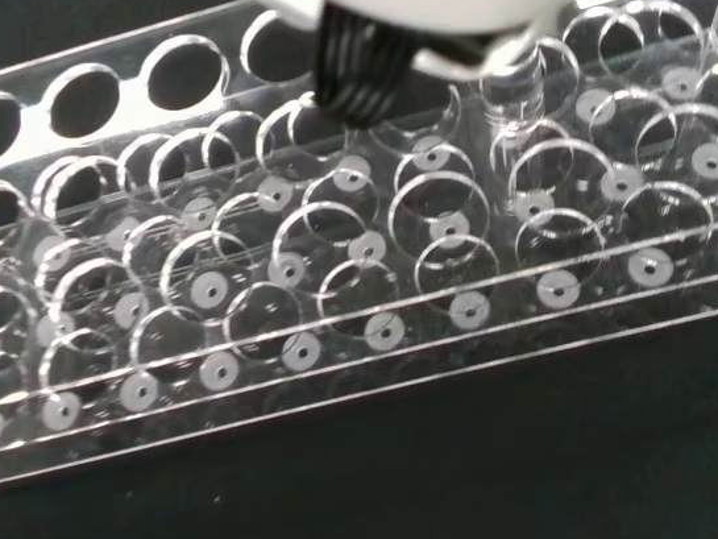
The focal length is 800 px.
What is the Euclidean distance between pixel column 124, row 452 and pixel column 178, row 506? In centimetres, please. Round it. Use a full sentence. In the real scene, pixel column 124, row 452 and pixel column 178, row 506 are separated by 2 cm, point to point.
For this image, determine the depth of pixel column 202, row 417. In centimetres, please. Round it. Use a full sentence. In camera coordinates, pixel column 202, row 417 has a depth of 23 cm.
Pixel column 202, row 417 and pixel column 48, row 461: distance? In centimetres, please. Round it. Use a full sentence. As the crow flies, pixel column 202, row 417 to pixel column 48, row 461 is 5 cm.
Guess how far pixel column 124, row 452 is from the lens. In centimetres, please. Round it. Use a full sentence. The camera sees pixel column 124, row 452 at a depth of 23 cm.
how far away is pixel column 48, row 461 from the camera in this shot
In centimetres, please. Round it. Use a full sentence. The camera depth at pixel column 48, row 461 is 23 cm.
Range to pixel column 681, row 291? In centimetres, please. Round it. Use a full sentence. The photo places pixel column 681, row 291 at a depth of 21 cm.
